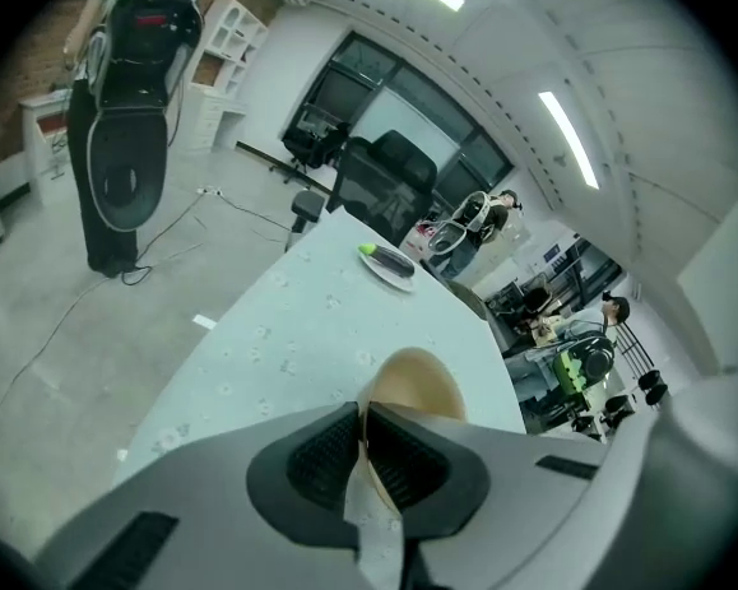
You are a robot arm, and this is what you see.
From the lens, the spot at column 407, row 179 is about 83 cm away.
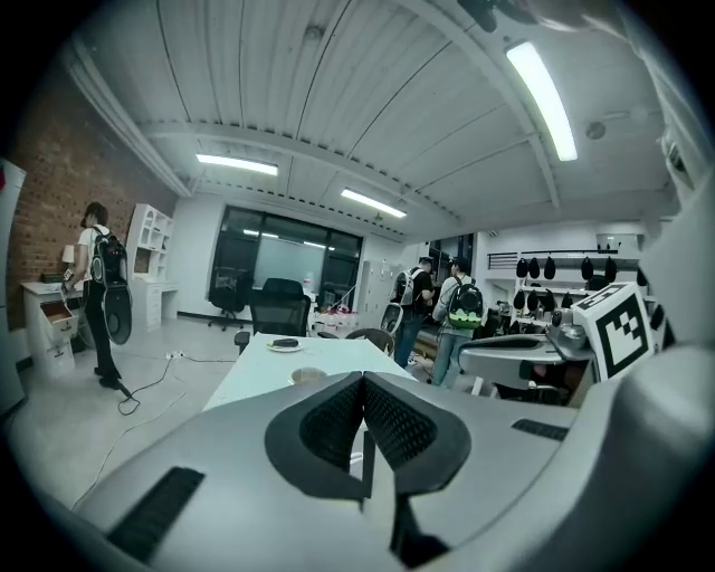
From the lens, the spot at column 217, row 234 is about 289 cm away.
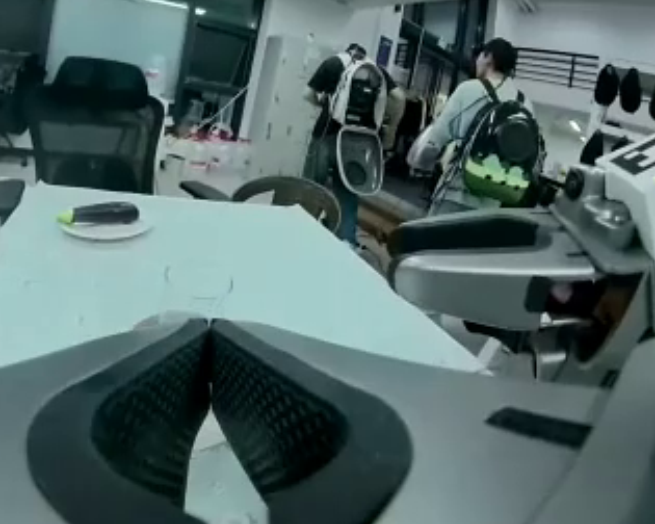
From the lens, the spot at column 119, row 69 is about 76 cm away.
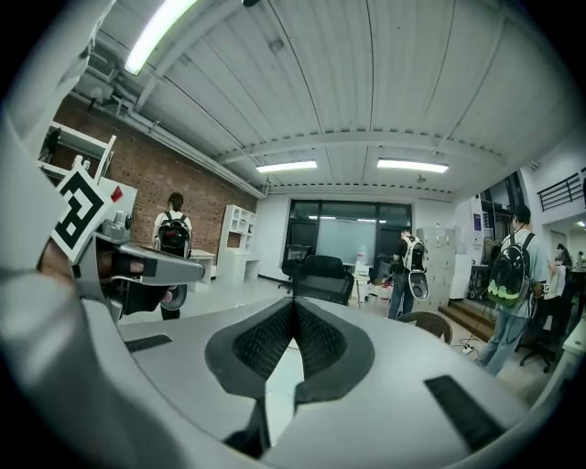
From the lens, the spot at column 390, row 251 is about 311 cm away.
